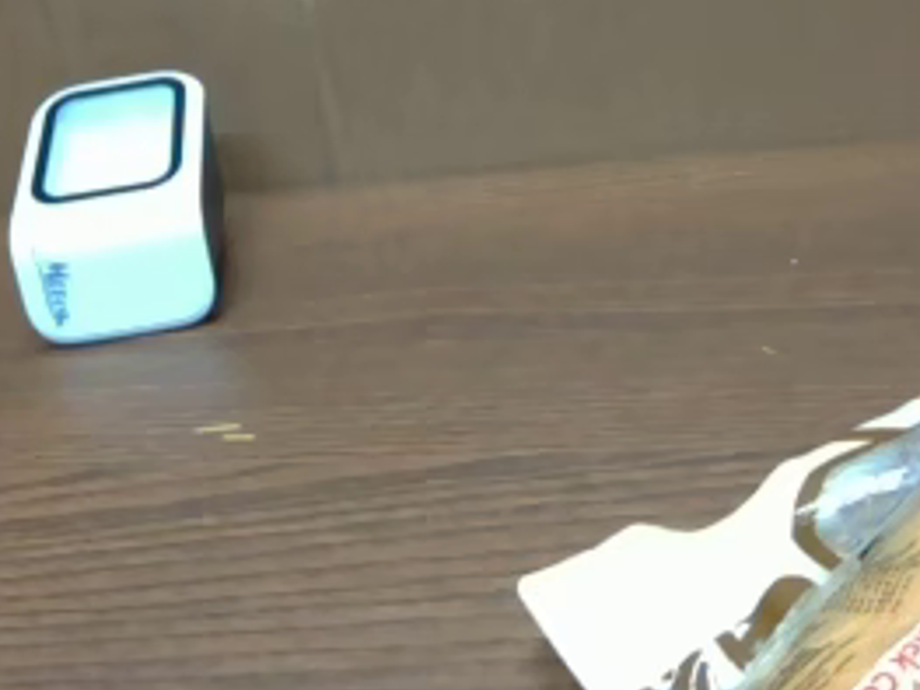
To grasp the white barcode scanner at (120, 190), the gripper must open about 97mm.
